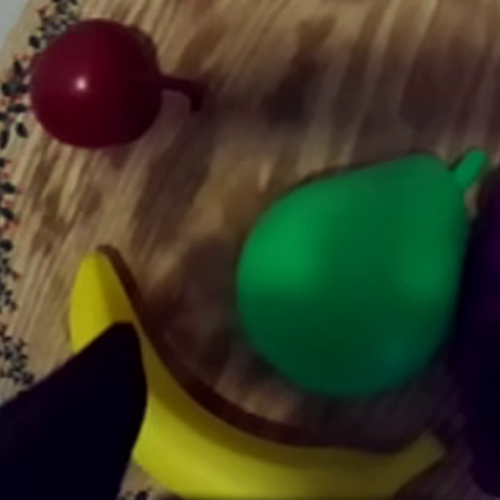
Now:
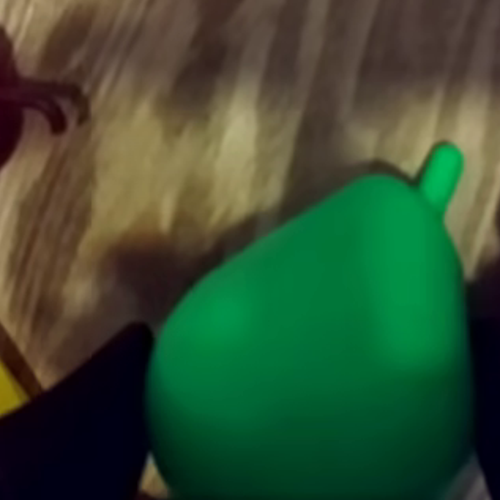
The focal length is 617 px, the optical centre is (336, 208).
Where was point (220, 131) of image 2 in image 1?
[307, 122]
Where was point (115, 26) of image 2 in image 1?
[238, 44]
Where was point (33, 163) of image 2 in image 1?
[166, 135]
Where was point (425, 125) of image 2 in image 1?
[445, 126]
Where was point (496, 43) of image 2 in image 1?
[497, 74]
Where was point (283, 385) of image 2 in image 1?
[347, 250]
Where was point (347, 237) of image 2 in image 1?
[391, 175]
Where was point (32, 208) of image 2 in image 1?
[161, 168]
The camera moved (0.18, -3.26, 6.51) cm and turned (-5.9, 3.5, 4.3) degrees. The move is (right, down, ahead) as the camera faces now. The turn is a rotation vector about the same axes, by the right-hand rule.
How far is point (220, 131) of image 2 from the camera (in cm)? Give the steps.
Match in image 1: (307, 122)
Lens distortion: small
Corrected for the turn = (307, 122) rotated by (5.9, -3.5, -4.3) degrees = (259, 59)
Shift in y = 59 − 131 = -72 px
Pixels from centre = 59 − 208 = -149 px
Depth = (focal length × move down − pixels from centre × move ahead) / shift = (617 × (-3.26) − (-149) × 6.51) / (-72) = (-2011.42 − (-969.99)) / (-72) = -1041.43 / (-72) = 14.5 cm
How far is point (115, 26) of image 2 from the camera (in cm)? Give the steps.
Match in image 1: (238, 44)
Lens distortion: too large to triangulate
Depth by eye ≈ 14.6 cm
